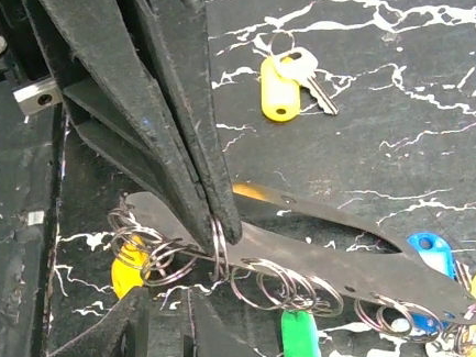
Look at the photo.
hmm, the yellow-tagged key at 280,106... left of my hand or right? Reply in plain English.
The side of the gripper that the yellow-tagged key at 280,106 is on is the right.
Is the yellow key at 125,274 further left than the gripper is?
yes
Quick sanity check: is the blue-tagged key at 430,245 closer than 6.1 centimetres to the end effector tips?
no
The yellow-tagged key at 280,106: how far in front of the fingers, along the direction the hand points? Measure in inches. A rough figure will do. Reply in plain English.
Along the tool axis, the yellow-tagged key at 280,106 sits beyond the tool tip by 6 inches.
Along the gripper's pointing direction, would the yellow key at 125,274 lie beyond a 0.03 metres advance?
yes
